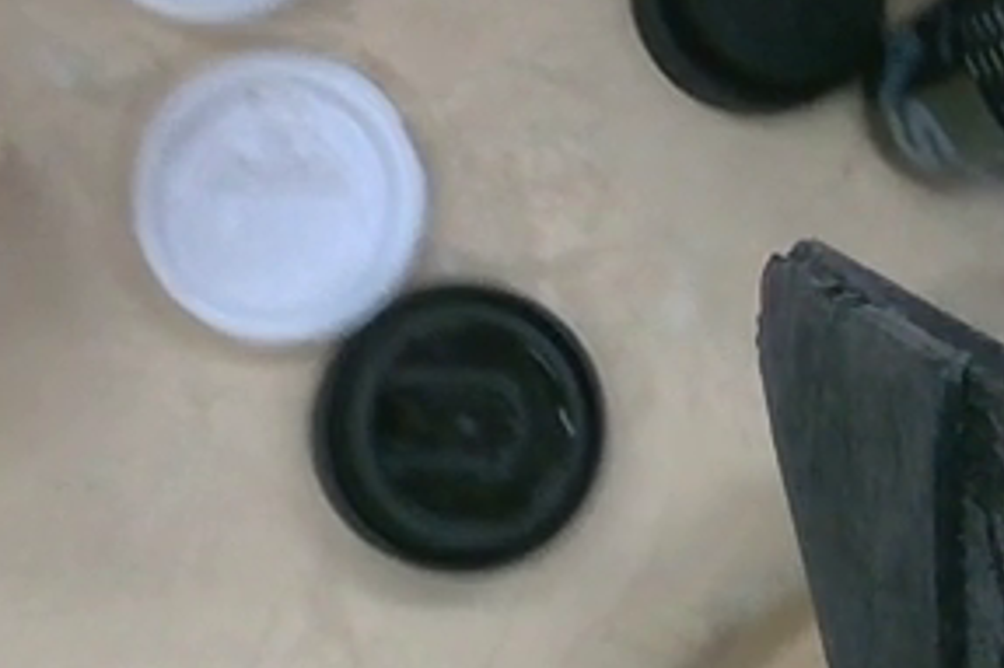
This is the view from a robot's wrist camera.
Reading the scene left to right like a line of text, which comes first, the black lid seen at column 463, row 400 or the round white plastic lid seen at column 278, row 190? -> The round white plastic lid
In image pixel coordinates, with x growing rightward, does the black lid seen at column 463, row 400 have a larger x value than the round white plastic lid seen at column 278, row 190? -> Yes
